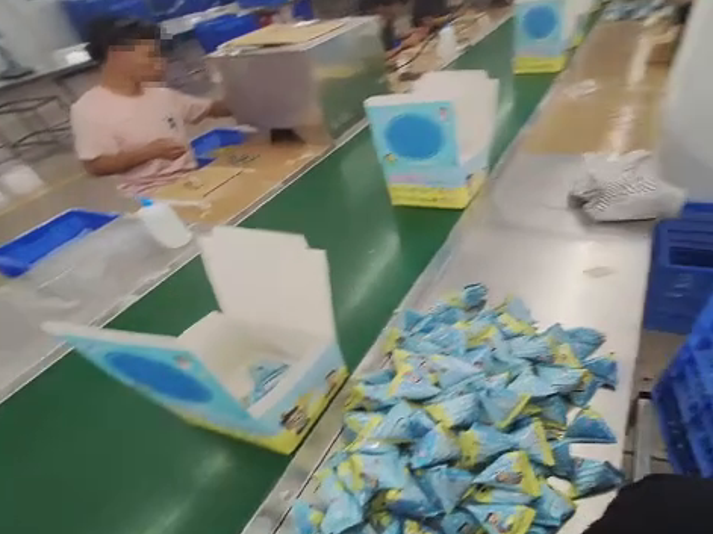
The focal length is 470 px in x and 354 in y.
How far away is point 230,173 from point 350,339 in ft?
3.032

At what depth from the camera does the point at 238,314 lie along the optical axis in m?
0.781

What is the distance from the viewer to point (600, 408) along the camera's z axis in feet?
2.307

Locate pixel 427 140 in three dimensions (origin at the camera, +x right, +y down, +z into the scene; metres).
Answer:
(0.166, -0.381, 1.126)

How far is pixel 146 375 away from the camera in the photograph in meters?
0.614

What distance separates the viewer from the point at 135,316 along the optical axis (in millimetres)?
1137

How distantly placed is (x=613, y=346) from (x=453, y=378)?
0.332 metres

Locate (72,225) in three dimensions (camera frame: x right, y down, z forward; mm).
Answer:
(-971, -178, 1702)

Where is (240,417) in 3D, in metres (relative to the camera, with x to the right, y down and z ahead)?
(-0.154, 0.266, 0.614)

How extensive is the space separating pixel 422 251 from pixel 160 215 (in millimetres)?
720

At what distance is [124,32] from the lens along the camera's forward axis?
163.2 centimetres

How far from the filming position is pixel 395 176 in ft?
4.125

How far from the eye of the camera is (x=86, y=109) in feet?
5.671

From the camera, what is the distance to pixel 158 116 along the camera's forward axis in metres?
1.869

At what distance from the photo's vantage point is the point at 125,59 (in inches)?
65.55

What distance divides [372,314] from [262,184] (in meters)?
0.695
